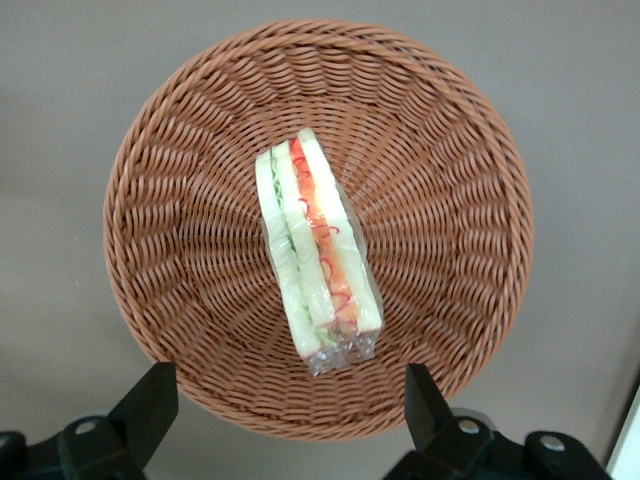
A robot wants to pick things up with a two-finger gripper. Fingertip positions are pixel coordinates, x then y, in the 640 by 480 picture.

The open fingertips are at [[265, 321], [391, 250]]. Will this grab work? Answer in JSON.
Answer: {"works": true}

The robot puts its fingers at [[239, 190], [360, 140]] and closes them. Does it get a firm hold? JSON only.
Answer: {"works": false, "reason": "off_balance"}

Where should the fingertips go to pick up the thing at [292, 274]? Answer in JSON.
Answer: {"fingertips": [[253, 301], [400, 260]]}

